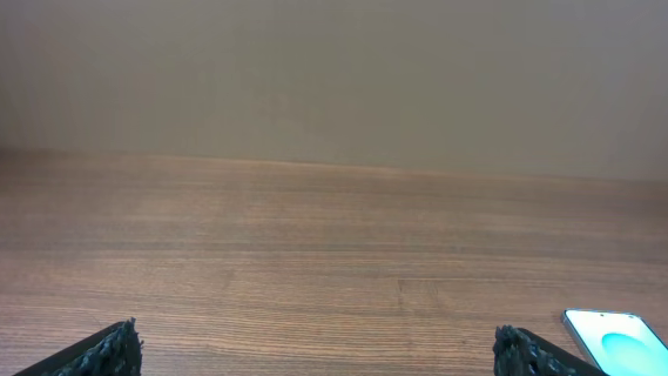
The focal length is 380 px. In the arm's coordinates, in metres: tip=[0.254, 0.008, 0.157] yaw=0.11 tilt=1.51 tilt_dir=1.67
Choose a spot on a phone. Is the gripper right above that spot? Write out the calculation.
Phone: pixel (621, 346)
Spot straight below the gripper: below the picture
Error right in the picture ≈ 0.257 m
Error up in the picture ≈ 0.153 m
Picture right, in the arm's axes = (cos(yaw), sin(yaw)) = (cos(0.11), sin(0.11)) = (0.994, 0.110)
Picture up, in the arm's axes = (-sin(yaw), cos(yaw)) = (-0.110, 0.994)
Move = error right · picture right + error up · picture up = 0.257 · (0.994, 0.110) + 0.153 · (-0.110, 0.994) = (0.239, 0.180) m
Target = tip + move = (0.254, 0.008) + (0.239, 0.180) = (0.493, 0.188) m
Distance to move = √(0.239² + 0.180²) = 0.299 m
Lined up (within 0.02 m)? 0.299 ≥ 0.02, so no
